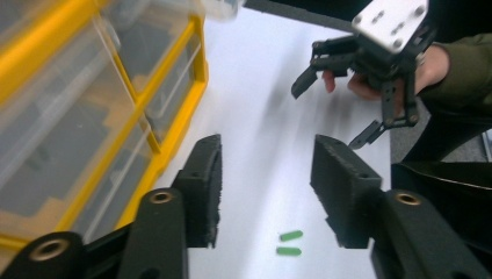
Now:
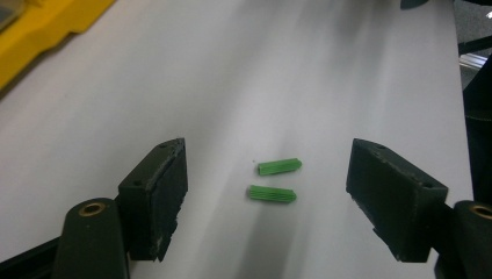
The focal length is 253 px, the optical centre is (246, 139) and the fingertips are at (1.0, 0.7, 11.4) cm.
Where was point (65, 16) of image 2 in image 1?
[170, 154]
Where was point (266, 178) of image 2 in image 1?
[285, 242]
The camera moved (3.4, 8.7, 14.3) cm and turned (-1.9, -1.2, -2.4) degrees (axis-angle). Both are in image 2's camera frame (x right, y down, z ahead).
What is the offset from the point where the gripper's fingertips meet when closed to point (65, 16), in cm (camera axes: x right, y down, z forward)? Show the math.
In image 1: (170, 154)
Lens distortion: small
Without the rotation = (170, 154) rotated by (1.9, 1.2, 2.4) degrees = (175, 142)
Parallax in y = 142 - 16 = 126 px
Pixels from centre = 142 - 139 = 3 px
Depth = (focal length * move down - pixels from centre * move ahead) / parallax = (253 * 8.7 - 3 * 14.3) / 126 = (2201.1 - 42.9) / 126 = 2158.2 / 126 = 17.1 cm
Right of the camera: about -12.4 cm
Down from the camera: about -8.4 cm
From the fingertips = (right, down, depth) - fingertips = (-12.4, -8.4, 17.1) - (1.0, 0.7, 11.4) = (-13.4, -9.1, 5.7) cm
Would closing now pinch that exact spot? no
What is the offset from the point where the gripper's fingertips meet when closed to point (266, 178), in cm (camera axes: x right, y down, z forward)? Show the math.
In image 1: (285, 242)
Lens distortion: small
Without the rotation = (285, 242) rotated by (1.9, 1.2, 2.4) degrees = (286, 234)
Parallax in y = 234 - 178 = 56 px
Pixels from centre = 234 - 139 = 95 px
Depth = (focal length * move down - pixels from centre * move ahead) / parallax = (253 * 8.7 - 95 * 14.3) / 56 = (2201.1 - 1358.5) / 56 = 842.6 / 56 = 15.0 cm
Right of the camera = (x - centre x) * depth / focal length = (266 - 246) * 15.0 / 253 = 1.2 cm
Down from the camera = (y - centre y) * depth / focal length = (178 - 139) * 15.0 / 253 = 2.3 cm
From the fingertips = (right, down, depth) - fingertips = (1.2, 2.3, 15.0) - (1.0, 0.7, 11.4) = (0.2, 1.6, 3.6) cm
Would closing now pinch that exact spot? no
